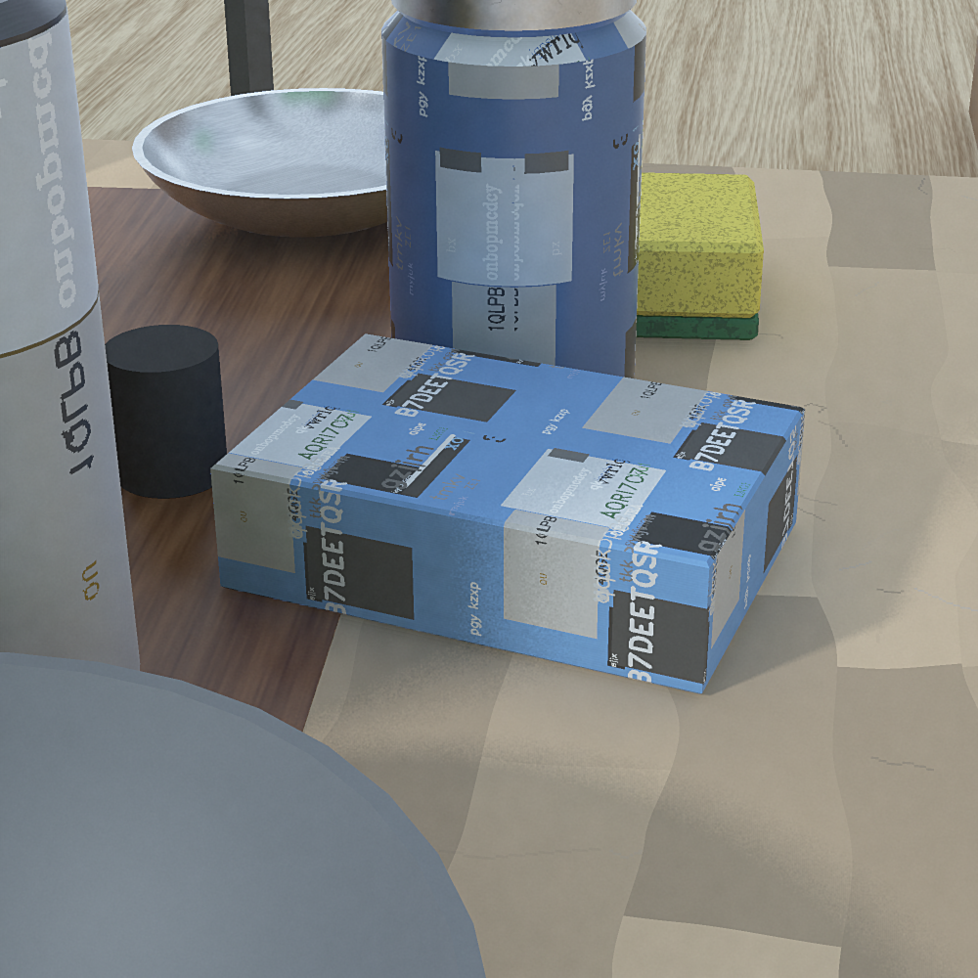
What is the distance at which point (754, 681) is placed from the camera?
0.36 m

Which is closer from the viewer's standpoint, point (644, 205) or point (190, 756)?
point (190, 756)

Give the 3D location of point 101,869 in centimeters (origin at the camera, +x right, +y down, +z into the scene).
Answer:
(-5.7, 5.6, 27.8)

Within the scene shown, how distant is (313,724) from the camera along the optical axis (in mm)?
353

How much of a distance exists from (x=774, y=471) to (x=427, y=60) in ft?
0.38

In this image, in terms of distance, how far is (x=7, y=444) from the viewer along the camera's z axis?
1.009 feet

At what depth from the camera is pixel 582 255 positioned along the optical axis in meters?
0.43

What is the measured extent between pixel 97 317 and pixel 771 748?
0.14 metres

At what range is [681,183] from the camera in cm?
53.0

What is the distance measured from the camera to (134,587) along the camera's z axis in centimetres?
39.5

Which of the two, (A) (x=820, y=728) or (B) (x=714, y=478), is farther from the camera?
(B) (x=714, y=478)

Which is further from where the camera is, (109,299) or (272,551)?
(109,299)

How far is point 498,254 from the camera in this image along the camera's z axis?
0.43 meters

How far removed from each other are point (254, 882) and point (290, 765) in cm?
1.8

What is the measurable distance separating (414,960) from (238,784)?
0.147 feet

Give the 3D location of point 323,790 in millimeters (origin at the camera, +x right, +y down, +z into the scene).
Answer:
(-22, 41, 259)

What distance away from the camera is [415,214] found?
1.419 ft

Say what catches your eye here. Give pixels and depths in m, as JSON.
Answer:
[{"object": "box", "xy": [515, 507], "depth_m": 0.364}, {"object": "cap", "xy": [166, 409], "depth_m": 0.417}]
